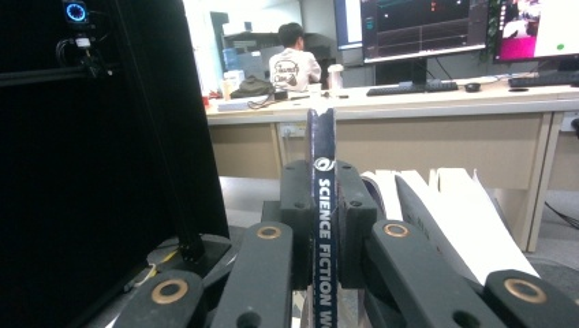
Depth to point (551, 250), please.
Roughly 53 in.
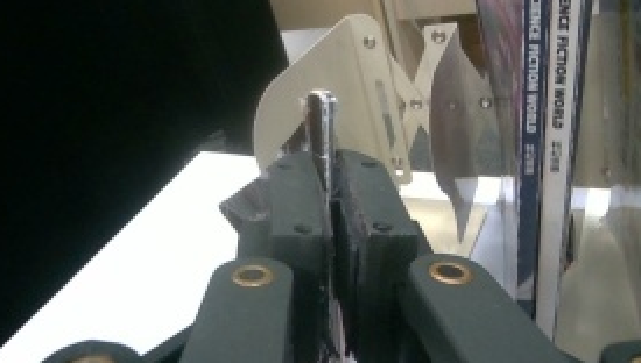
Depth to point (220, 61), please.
Roughly 61 in.
